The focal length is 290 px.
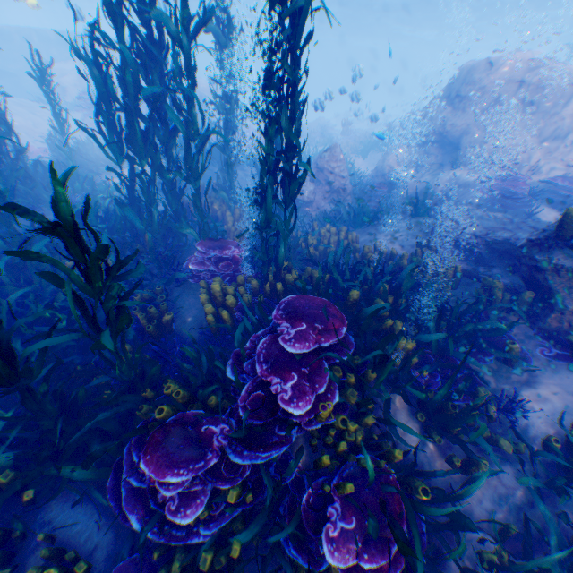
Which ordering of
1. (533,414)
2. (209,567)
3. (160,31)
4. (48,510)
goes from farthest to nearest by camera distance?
(160,31) → (533,414) → (48,510) → (209,567)

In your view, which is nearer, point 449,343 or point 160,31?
point 449,343

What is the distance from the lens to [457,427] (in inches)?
144

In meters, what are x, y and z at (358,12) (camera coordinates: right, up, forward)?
(9.25, 35.23, 36.78)

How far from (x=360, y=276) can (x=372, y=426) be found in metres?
2.46

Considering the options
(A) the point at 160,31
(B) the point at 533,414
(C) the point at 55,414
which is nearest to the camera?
(C) the point at 55,414

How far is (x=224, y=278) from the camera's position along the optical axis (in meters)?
6.08

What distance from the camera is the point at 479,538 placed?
10.1 feet

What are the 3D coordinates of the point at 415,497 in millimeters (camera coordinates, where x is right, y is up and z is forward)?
(1461, -2380, 3234)

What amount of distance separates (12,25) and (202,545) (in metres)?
127

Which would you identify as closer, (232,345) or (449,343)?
(449,343)

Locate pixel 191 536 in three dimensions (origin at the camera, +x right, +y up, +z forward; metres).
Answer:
(-0.98, -2.56, 2.94)

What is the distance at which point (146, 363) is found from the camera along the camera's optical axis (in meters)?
4.04

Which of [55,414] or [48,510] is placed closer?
[55,414]

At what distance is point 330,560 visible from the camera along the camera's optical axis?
8.50 feet

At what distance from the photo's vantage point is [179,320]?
5441mm

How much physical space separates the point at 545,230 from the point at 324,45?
8023 centimetres

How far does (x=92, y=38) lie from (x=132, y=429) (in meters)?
6.02

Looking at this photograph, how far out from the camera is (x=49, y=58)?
2538 cm

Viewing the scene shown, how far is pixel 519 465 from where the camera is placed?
369 cm

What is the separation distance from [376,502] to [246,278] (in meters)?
3.97

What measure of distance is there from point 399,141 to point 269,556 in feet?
53.3

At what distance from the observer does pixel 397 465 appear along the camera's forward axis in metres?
3.39
